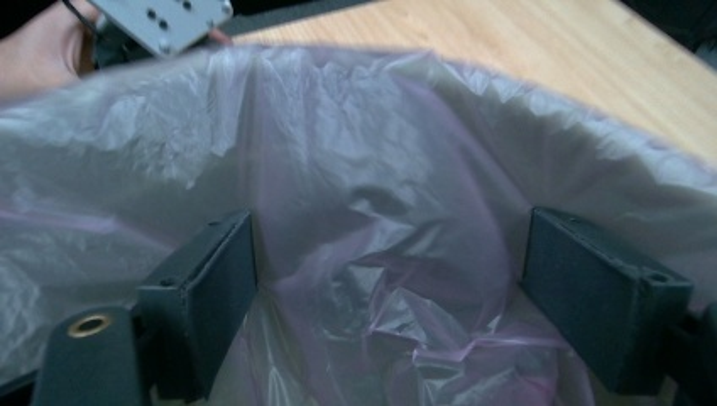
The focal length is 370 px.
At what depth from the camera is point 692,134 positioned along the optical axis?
331 mm

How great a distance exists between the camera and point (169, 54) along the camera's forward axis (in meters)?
0.200

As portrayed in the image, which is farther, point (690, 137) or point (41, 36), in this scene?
point (690, 137)

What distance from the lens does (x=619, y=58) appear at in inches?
15.18

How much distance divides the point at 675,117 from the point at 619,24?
0.471 feet

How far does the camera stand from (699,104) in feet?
1.151

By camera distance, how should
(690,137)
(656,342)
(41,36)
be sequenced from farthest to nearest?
(690,137)
(41,36)
(656,342)

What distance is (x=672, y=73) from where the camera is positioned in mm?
373

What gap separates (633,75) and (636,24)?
0.303ft

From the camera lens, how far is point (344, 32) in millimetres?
412

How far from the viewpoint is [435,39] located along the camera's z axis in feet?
1.322

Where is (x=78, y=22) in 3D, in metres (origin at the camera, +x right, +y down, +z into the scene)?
(-0.173, -0.113, 0.227)

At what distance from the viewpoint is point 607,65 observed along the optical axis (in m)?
0.379

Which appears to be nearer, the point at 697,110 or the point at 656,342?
the point at 656,342

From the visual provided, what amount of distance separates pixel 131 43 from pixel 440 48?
29.7cm

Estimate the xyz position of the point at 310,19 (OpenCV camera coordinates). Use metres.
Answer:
(-0.054, -0.215, 0.425)

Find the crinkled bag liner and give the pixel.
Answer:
(381, 153)

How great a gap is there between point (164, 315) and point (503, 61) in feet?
1.339
